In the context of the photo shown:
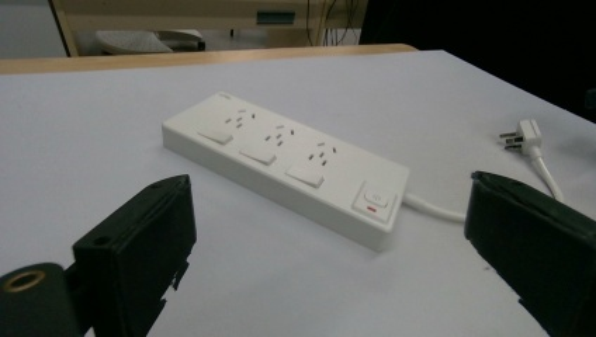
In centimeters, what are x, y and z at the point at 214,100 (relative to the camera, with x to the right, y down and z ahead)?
(-8.7, -7.1, 31.5)

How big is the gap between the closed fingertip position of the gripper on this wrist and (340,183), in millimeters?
136

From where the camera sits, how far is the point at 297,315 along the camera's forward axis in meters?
0.184

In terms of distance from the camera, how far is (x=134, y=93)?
347mm

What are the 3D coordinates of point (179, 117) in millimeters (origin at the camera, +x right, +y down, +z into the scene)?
(-110, -48, 282)

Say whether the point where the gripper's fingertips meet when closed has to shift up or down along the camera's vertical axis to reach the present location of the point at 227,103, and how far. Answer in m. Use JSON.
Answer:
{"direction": "up", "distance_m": 0.075}

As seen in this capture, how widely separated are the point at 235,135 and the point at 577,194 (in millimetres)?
371

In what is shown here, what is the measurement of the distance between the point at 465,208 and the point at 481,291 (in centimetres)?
8.8

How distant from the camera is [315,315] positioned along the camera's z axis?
18.6 centimetres

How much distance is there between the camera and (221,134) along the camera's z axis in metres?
0.268

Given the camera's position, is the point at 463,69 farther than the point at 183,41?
No

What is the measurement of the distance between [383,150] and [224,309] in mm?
233

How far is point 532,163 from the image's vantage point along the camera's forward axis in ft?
1.206

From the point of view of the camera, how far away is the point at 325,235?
0.235m

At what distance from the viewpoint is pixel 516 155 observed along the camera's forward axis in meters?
0.377

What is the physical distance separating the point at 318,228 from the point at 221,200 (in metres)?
0.081

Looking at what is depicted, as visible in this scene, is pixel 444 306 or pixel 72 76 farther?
pixel 72 76

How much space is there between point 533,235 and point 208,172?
0.784ft

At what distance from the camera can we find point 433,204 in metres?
0.283

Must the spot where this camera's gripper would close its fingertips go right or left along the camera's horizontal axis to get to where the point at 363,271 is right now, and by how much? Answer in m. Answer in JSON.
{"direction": "right", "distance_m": 0.036}

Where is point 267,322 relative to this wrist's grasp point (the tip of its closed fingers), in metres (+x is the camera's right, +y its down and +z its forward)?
(-0.028, 0.083, 0.065)

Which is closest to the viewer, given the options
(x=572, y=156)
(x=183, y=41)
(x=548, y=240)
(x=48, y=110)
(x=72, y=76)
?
(x=548, y=240)

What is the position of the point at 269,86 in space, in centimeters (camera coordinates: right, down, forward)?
(-4.0, -11.2, 41.4)

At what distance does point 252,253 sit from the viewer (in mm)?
212

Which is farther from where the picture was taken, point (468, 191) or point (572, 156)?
point (572, 156)

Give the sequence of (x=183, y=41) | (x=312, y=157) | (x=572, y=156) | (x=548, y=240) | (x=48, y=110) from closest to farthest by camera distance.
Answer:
(x=548, y=240), (x=312, y=157), (x=48, y=110), (x=572, y=156), (x=183, y=41)

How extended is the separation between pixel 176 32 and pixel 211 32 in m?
0.380
